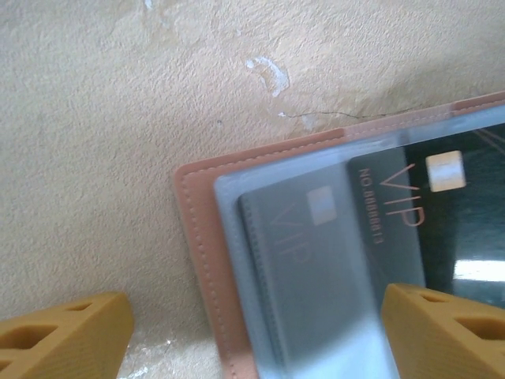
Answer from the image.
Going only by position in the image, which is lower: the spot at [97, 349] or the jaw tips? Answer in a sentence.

The spot at [97, 349] is lower in the image.

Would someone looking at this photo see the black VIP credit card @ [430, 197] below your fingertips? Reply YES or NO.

NO.

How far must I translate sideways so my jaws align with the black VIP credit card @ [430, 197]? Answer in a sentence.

The lateral shift required before the jaws line up with the black VIP credit card @ [430, 197] is 6.5 cm to the right.

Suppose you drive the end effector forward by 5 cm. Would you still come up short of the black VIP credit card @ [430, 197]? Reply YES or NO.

NO

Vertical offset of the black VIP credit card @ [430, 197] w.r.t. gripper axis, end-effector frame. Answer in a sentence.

Looking through the wrist camera, the vertical separation between the gripper's forward line and the black VIP credit card @ [430, 197] is 2.0 cm up.

